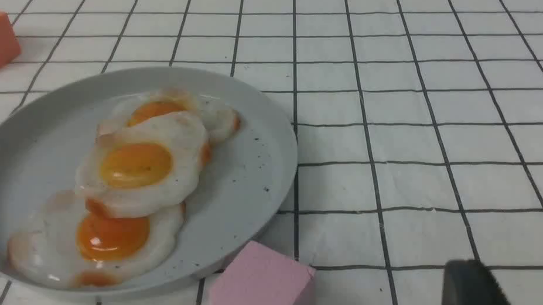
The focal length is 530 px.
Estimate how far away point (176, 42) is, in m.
0.435
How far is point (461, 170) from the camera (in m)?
0.324
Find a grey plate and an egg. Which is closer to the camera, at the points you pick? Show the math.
Grey plate: pixel (25, 160), depth ≈ 32.6 cm
Egg: pixel (74, 248), depth ≈ 27.3 cm
Compare the depths: 27.3 < 32.6
Closer to the camera: egg
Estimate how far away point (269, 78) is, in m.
0.397
